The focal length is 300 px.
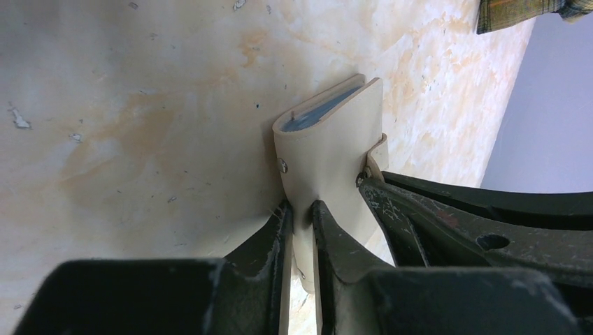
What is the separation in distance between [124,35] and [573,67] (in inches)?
24.52

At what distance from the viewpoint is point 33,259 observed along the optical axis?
0.081m

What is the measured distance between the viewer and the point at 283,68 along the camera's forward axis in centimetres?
12.6

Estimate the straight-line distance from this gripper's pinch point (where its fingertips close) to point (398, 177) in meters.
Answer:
0.053

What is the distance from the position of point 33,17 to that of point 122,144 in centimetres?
3.5

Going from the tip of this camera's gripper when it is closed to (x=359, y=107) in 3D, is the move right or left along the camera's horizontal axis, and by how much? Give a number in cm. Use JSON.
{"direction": "right", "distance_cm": 2.8}

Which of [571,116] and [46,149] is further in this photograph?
[571,116]

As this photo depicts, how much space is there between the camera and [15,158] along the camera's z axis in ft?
0.239

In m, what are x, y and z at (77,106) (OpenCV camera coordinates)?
(-0.059, -0.016, 0.079)

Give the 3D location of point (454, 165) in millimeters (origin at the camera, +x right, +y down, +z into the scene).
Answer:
(184, -3, 361)

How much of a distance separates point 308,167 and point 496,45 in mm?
339

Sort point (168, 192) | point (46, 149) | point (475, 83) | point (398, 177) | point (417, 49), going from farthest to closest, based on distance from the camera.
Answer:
point (475, 83) > point (417, 49) > point (398, 177) > point (168, 192) > point (46, 149)

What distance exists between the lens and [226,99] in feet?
0.362

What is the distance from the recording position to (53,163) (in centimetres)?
7.8

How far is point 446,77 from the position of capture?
261 mm

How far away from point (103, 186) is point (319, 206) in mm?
82

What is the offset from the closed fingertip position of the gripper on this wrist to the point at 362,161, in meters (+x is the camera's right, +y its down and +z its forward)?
(0.034, -0.023, 0.021)

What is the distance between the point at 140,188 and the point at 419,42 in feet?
0.641

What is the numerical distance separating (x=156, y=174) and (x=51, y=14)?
4.9 centimetres

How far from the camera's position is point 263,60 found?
117 mm

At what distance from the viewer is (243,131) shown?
0.120 metres

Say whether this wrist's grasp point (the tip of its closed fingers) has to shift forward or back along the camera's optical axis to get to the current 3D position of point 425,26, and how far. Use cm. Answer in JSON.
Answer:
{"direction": "forward", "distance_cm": 5.6}

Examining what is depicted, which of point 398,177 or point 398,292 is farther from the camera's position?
point 398,177

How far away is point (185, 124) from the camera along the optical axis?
0.102m

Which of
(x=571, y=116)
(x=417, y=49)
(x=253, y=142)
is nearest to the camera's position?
(x=253, y=142)

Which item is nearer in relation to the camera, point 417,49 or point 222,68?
point 222,68

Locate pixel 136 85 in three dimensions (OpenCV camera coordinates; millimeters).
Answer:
(-48, -24, 87)
